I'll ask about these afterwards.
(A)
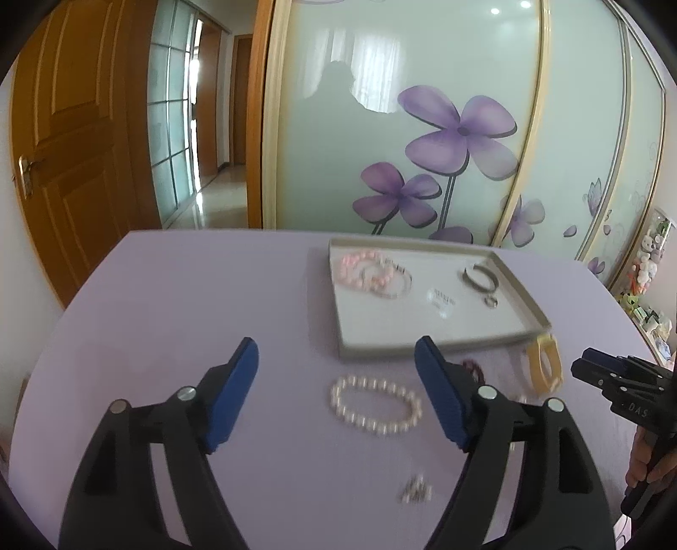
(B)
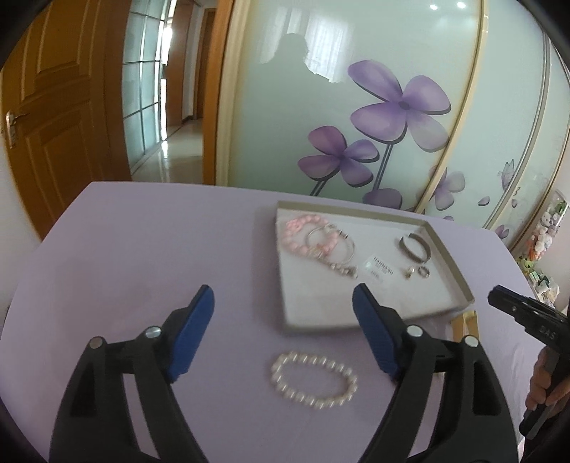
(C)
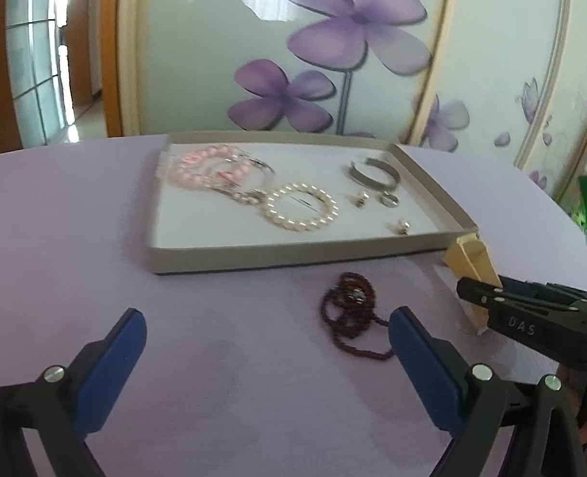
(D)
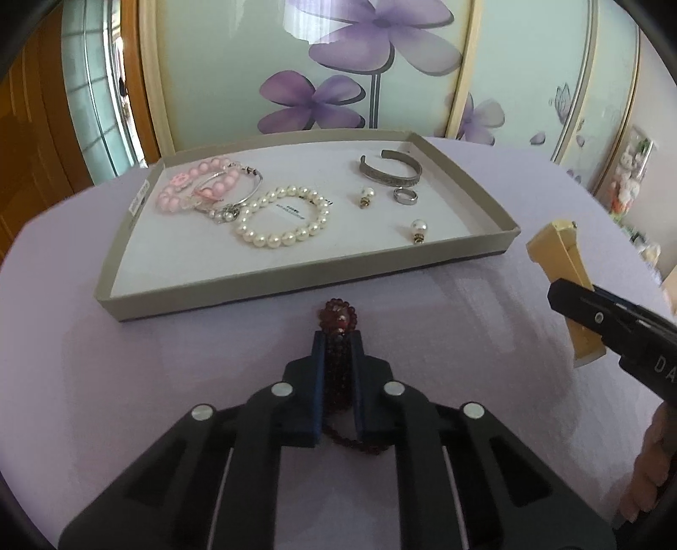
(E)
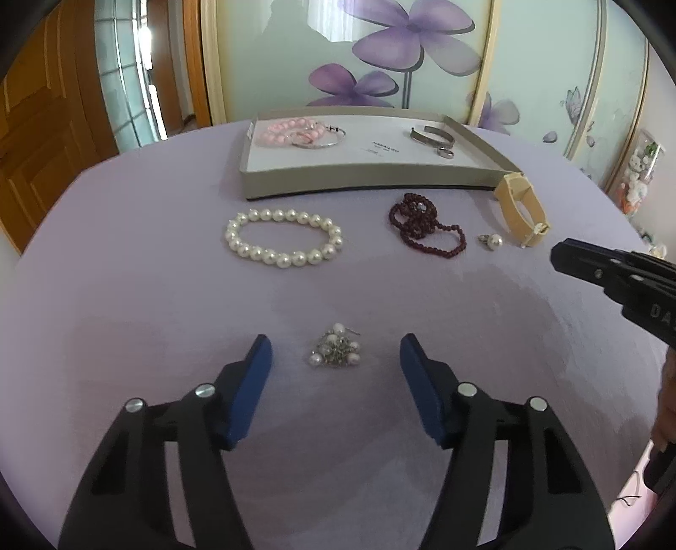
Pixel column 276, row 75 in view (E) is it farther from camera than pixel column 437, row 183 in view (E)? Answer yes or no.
yes
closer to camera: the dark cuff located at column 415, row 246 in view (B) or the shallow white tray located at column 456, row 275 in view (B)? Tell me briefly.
Looks like the shallow white tray.
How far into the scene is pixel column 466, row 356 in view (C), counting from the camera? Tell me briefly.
Approximately 17.9 cm.
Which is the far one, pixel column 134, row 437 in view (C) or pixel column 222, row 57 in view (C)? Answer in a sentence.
Pixel column 222, row 57 in view (C) lies farther out.
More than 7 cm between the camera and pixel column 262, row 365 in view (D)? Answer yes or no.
yes
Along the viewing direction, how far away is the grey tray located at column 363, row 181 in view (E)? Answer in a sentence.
That's 20.7 cm.
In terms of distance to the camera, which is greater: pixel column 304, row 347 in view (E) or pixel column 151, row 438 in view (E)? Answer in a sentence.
Pixel column 304, row 347 in view (E) is further away.
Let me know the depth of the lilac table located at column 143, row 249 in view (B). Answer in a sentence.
It's about 23.7 cm away.
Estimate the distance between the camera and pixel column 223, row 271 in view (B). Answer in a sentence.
That's 24.1 cm.
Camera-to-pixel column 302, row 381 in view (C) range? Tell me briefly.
About 15.4 cm from the camera.
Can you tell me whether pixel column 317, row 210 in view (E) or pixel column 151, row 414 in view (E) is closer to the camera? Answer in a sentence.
The closer one is pixel column 151, row 414 in view (E).
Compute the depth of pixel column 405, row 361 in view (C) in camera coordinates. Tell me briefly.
9.5 cm or so.
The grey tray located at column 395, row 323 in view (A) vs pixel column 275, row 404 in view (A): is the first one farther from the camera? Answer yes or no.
yes
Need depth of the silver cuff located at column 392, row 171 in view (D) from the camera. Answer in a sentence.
The depth is 24.8 cm.
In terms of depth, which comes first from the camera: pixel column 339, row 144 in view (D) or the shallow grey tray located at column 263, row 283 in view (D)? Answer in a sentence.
The shallow grey tray located at column 263, row 283 in view (D) is the nearer one.
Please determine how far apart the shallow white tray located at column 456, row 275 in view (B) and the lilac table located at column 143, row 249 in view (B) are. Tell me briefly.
Around 47.2 cm, point to point.
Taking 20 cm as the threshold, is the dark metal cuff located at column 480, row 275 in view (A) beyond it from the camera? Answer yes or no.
yes
